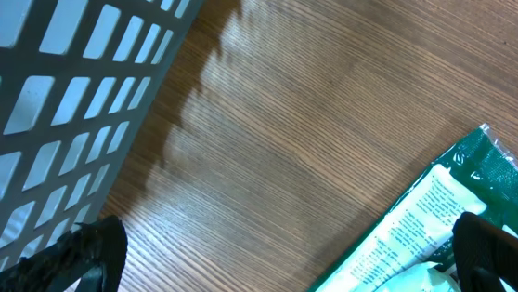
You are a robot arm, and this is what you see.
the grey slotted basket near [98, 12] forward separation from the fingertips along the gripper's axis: 3.1 in.
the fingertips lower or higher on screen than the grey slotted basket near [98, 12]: Lower.
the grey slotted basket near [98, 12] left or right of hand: Left.
